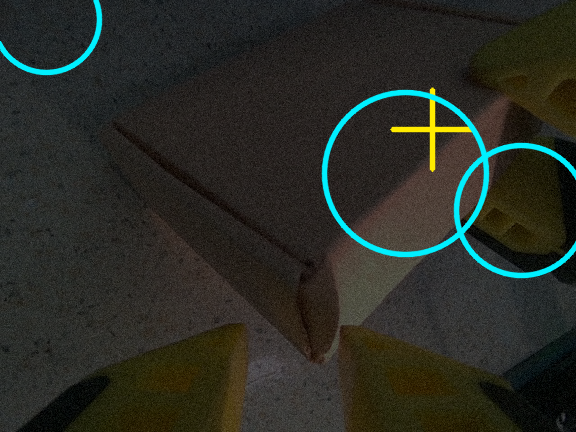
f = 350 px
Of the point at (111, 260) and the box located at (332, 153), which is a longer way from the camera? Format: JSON {"value": "point at (111, 260)"}
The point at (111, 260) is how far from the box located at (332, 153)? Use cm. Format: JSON {"value_cm": 10.3}
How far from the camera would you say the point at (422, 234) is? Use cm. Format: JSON {"value_cm": 10.8}
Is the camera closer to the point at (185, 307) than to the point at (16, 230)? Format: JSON {"value": false}
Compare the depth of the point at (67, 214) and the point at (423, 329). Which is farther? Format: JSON {"value": "point at (423, 329)"}
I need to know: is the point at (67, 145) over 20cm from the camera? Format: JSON {"value": false}
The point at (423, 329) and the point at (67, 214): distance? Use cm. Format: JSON {"value_cm": 21.8}
